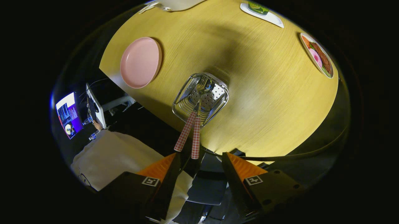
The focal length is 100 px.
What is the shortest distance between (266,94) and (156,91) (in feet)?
1.038

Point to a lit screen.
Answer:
(68,115)

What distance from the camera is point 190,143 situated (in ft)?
1.202

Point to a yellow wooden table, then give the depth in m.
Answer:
(265, 102), 0.227 m

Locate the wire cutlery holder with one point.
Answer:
(203, 97)

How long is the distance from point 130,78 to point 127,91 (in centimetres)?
8.0

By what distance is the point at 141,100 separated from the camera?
0.329 meters

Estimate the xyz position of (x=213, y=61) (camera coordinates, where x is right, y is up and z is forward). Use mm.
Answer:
(27, 151, 211)

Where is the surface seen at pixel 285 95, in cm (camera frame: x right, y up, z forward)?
(22.0, 6.2, 19.9)

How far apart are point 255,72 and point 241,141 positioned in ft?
0.786

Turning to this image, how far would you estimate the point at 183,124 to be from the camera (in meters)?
0.332

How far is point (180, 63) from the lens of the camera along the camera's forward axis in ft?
0.761

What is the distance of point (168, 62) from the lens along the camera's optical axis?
23.4 cm

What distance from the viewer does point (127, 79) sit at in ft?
0.909

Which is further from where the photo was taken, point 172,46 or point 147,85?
point 147,85

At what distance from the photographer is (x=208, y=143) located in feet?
1.124

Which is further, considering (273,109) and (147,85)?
(147,85)

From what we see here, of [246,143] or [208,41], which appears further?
[246,143]

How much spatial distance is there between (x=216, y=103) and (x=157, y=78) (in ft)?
0.650

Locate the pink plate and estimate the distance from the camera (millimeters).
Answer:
(141, 62), 245 millimeters

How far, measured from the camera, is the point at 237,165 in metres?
0.099
